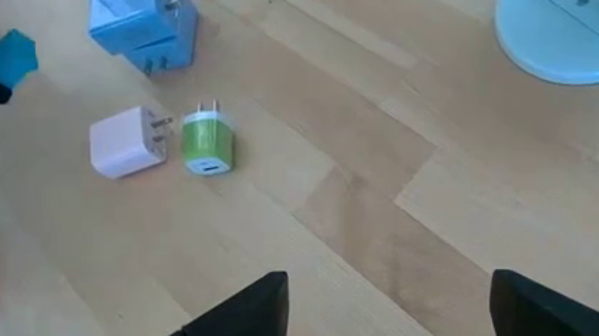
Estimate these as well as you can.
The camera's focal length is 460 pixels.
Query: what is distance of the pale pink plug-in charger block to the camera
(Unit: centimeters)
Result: 32.4 cm
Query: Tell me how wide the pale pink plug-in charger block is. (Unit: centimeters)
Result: 5.4 cm
